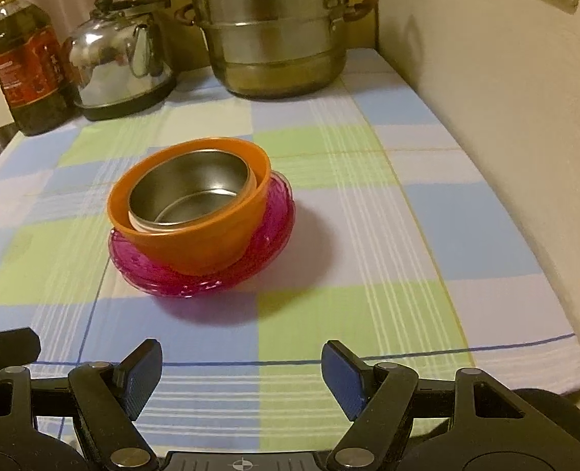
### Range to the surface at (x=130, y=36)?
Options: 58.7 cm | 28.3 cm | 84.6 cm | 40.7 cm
58.7 cm

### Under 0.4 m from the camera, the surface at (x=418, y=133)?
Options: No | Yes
No

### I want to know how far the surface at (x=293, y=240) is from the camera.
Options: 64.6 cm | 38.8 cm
38.8 cm

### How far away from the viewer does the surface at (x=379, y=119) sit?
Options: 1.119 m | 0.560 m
0.560 m

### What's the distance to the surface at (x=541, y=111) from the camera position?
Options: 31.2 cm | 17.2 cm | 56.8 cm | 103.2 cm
31.2 cm

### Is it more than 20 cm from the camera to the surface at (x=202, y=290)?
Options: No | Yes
Yes

